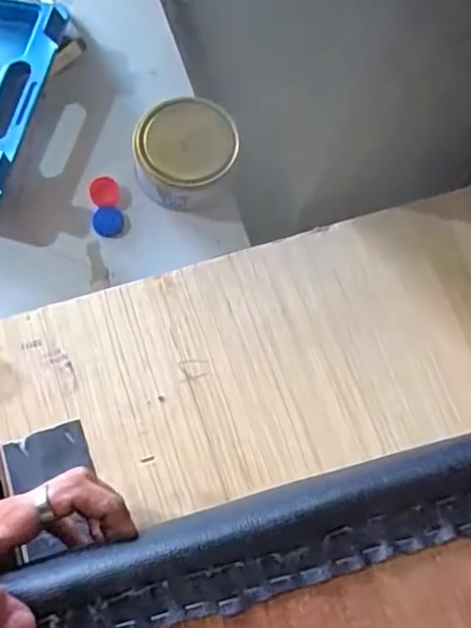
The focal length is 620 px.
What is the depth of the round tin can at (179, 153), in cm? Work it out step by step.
Endpoints: (187, 96), (187, 210)
Actual size ≈ 11.6 cm
Size in the image = 210 - 96 = 114 px
Depth = focal length × actual size / size in the image = 620 × 11.6 / 114 = 63.1 cm
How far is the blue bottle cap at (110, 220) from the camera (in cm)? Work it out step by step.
Endpoints: (91, 222), (124, 222)
Actual size ≈ 3.3 cm
Size in the image = 124 - 91 = 33 px
Depth = focal length × actual size / size in the image = 620 × 3.3 / 33 = 62.0 cm
